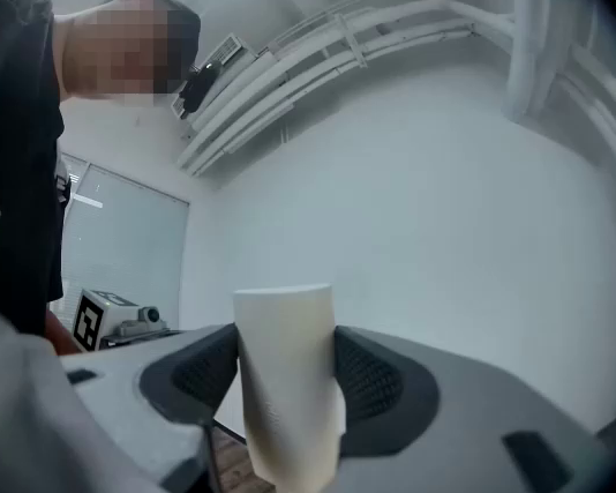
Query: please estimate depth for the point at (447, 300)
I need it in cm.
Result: 64.5 cm
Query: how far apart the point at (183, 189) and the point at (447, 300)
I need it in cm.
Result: 215.0 cm
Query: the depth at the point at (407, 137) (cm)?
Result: 85.2 cm
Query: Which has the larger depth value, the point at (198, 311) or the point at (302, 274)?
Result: the point at (198, 311)
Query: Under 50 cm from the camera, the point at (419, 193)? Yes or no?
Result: no
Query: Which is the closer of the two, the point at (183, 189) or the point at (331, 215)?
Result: the point at (331, 215)
